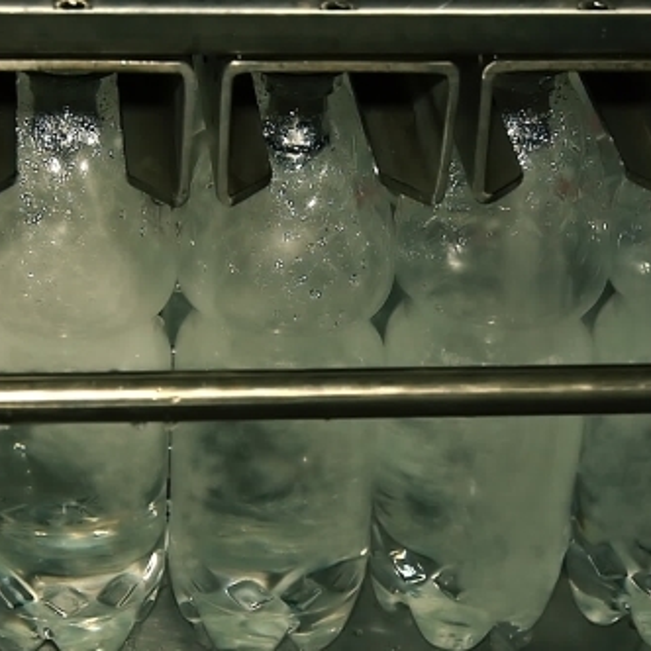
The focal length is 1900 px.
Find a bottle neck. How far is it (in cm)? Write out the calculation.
Location: (297, 116)
Edges: (293, 163), (299, 75)
Size in pixels = √((299 − 293)² + (163 − 75)²) = 88 px
Physical size ≈ 3.0 cm
Distance = focal length × physical size ÷ size in pixels = 1900 × 3.0 ÷ 88 = 64.8 cm
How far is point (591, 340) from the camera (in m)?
0.706
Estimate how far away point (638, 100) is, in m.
0.605
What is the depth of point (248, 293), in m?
0.668
